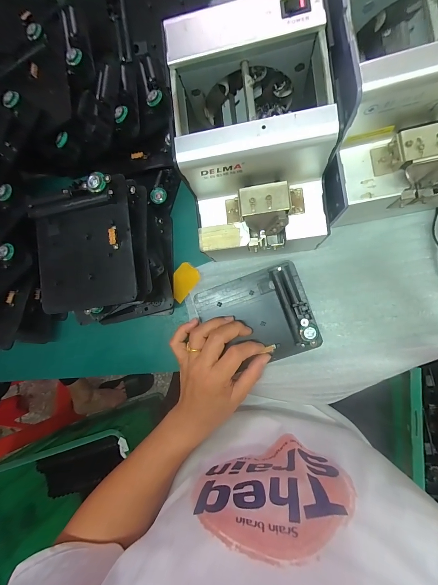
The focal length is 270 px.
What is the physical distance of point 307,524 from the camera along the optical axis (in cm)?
19.5

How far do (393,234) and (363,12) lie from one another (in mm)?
201

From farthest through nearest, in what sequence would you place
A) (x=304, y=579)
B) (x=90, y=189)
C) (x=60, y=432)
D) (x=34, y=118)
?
1. (x=60, y=432)
2. (x=34, y=118)
3. (x=90, y=189)
4. (x=304, y=579)

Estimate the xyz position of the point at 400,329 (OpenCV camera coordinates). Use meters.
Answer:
(0.206, 0.042, 0.302)

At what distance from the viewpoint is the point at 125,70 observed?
1.100ft

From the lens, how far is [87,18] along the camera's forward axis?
1.166 ft

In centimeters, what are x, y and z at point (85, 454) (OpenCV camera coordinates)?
(-59.4, 71.7, 118.3)

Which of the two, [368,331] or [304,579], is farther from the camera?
[368,331]

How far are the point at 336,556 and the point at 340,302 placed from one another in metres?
0.227

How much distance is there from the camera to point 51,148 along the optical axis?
1.073 ft

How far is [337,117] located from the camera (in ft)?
0.614

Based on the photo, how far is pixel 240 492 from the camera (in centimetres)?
22.4

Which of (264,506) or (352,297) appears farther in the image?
(352,297)

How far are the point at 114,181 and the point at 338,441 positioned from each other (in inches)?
14.53

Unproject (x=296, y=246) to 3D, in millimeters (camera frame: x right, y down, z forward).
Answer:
(94, -56, 324)

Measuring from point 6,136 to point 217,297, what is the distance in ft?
0.998

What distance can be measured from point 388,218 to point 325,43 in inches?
7.46

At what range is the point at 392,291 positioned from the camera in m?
0.306

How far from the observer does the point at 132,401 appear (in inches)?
43.59

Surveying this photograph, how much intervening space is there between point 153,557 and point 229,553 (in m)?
0.065

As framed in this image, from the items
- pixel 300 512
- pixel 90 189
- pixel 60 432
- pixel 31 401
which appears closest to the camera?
pixel 300 512

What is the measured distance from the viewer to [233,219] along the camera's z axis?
0.263 metres

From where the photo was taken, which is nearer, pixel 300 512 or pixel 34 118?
pixel 300 512
